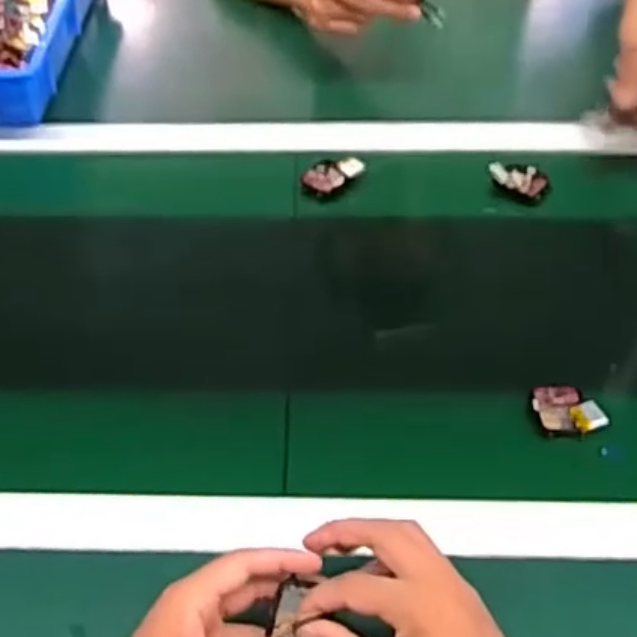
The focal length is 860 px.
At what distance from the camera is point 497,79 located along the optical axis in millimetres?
1171

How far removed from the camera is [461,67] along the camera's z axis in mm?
1180

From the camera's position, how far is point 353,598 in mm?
433

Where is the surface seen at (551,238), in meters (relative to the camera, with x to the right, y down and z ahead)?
(0.319, -0.103, 1.213)

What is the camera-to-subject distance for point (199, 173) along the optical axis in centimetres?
83.1

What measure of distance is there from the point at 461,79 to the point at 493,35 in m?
0.064

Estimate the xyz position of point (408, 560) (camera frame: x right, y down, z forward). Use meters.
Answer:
(0.048, 0.130, 0.445)

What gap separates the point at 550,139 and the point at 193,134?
0.336 metres

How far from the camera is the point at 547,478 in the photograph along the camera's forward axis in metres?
0.598

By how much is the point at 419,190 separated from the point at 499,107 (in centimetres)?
44.3

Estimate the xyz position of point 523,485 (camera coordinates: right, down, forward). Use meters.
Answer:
(0.145, 0.120, 0.602)

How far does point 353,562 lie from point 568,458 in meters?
0.198

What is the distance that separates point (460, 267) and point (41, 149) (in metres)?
0.637

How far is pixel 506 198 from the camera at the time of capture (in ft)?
2.601

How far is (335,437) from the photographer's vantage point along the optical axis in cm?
61.9

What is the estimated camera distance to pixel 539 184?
2.583 feet

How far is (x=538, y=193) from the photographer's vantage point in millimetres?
787
